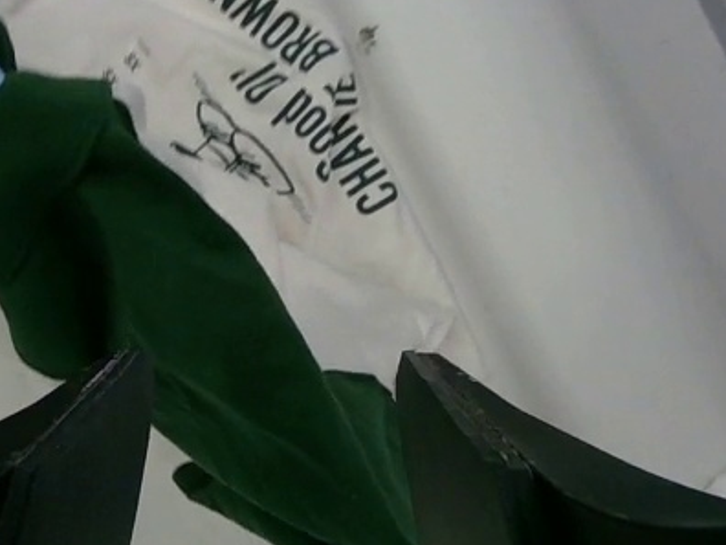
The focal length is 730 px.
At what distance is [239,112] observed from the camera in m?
0.460

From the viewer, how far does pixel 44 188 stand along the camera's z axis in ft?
0.562

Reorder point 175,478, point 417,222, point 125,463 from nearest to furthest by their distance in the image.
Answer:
1. point 125,463
2. point 175,478
3. point 417,222

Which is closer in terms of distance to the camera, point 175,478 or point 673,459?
point 175,478

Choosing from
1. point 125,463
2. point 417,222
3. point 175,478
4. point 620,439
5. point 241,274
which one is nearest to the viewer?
point 125,463

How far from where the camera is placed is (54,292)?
0.195 m

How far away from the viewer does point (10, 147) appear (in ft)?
0.533

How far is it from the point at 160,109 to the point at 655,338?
37.4 centimetres

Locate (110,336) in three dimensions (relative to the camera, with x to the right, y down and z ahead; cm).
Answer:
(-7.3, 1.9, 20.4)

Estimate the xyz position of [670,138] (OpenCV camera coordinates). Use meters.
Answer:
(0.223, -0.098, 0.557)

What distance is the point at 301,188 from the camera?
0.455 m

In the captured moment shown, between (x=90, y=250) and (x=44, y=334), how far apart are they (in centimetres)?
3.7

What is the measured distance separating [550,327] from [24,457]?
46.1 centimetres

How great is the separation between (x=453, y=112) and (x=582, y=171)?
0.336 feet

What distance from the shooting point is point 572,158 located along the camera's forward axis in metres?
0.531

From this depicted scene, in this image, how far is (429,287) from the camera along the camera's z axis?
473 millimetres

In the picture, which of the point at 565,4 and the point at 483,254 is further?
the point at 565,4

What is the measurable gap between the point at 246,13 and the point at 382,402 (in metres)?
0.266

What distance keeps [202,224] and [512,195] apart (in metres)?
0.359

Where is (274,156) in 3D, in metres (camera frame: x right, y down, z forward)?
(-0.057, -0.073, 0.456)

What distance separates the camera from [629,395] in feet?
1.714

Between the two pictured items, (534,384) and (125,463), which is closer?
(125,463)

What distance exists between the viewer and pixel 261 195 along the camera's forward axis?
45.2 centimetres
